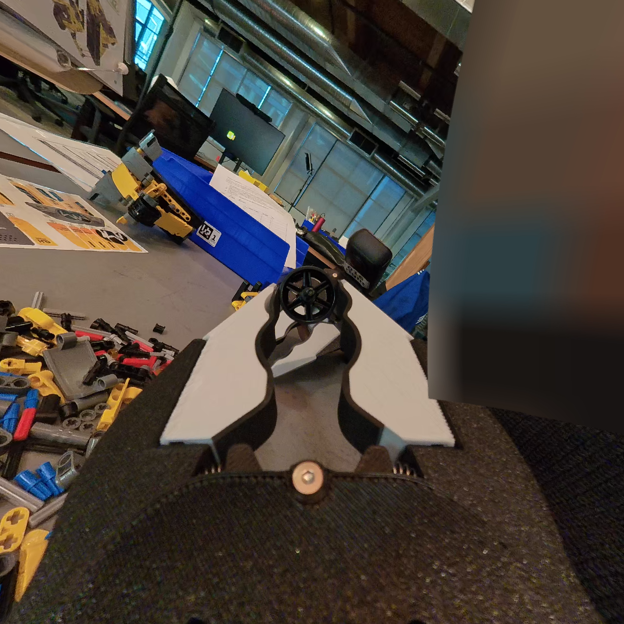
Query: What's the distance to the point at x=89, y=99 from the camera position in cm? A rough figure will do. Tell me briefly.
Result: 169 centimeters, roughly.
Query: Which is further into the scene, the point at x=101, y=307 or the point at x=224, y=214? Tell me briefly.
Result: I'd go with the point at x=224, y=214.
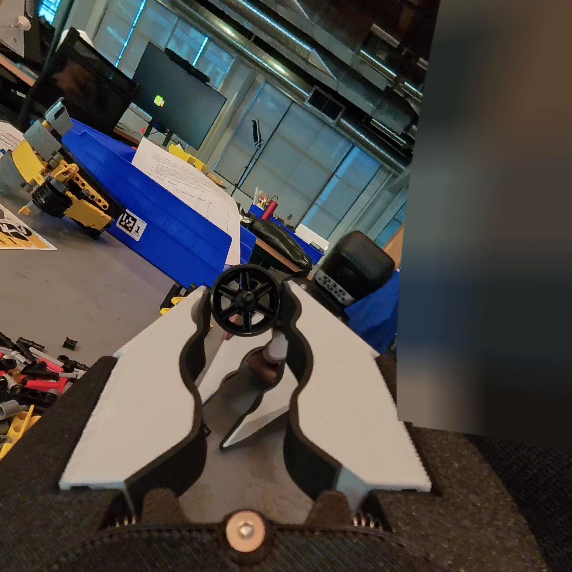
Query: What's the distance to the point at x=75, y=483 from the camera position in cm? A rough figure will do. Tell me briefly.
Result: 5 centimeters, roughly.
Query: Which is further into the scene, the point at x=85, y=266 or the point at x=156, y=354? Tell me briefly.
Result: I'd go with the point at x=85, y=266.
